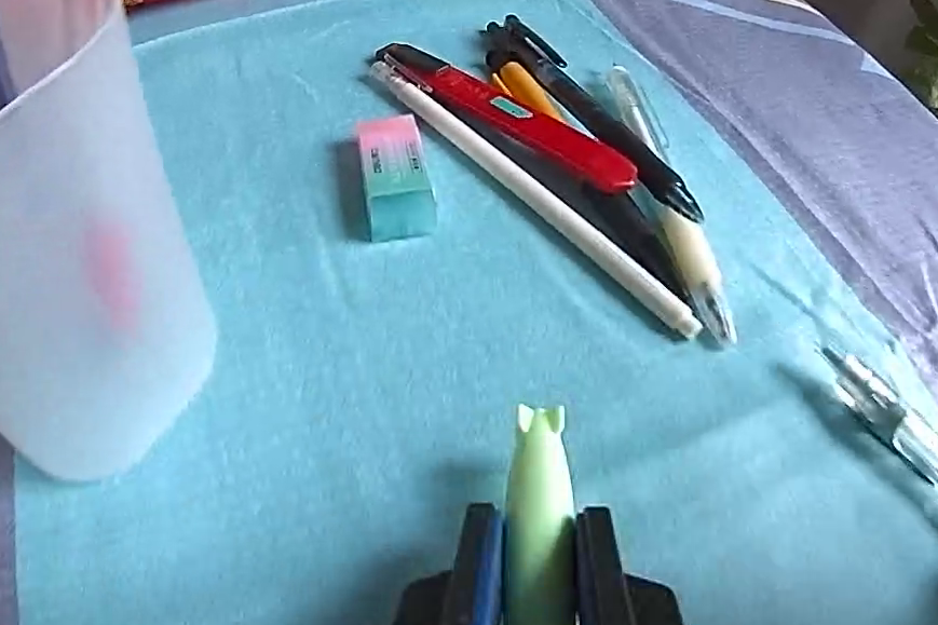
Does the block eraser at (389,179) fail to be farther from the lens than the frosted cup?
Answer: no
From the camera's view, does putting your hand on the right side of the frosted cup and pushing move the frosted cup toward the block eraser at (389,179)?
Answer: no
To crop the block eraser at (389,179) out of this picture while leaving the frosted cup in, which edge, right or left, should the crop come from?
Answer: right
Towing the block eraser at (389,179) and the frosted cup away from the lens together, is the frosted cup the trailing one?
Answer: yes
